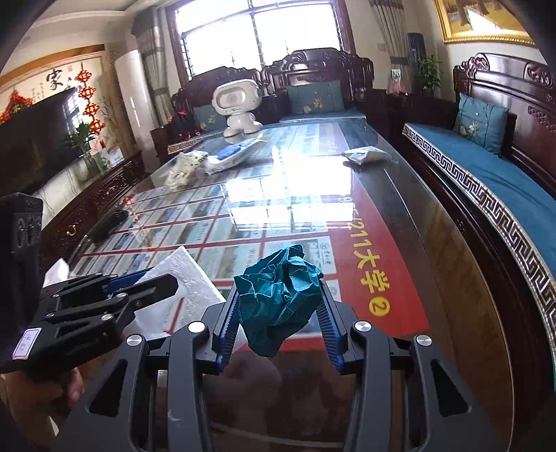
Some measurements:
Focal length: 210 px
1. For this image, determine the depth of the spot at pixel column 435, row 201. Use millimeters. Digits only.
326
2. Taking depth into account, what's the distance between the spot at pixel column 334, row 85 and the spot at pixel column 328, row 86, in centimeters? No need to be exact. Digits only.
6
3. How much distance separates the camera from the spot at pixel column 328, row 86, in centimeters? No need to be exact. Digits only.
160
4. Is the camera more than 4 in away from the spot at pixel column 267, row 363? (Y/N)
Y
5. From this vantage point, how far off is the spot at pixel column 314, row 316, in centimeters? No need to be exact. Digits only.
21
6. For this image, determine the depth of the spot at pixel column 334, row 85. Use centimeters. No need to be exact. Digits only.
159
